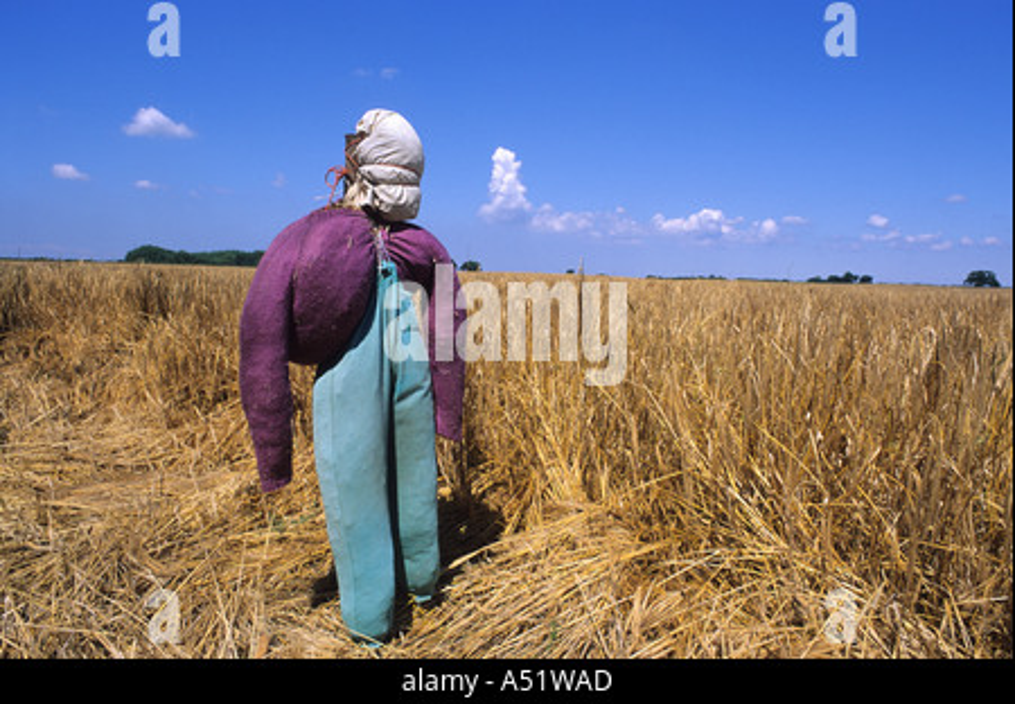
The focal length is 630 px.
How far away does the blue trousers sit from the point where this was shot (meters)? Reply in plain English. I'd estimate 1.95 m.
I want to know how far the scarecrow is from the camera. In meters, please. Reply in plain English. Around 1.92 m.
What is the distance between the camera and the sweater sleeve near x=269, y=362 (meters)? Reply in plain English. Its depth is about 1.86 m.
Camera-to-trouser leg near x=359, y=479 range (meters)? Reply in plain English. 1.92 m from the camera.
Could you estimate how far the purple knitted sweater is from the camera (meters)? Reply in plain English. It's about 1.87 m away.
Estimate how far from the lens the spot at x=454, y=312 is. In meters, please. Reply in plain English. It's about 2.17 m away.
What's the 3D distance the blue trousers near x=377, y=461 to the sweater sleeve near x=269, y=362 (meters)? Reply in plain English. I get 0.44 m.
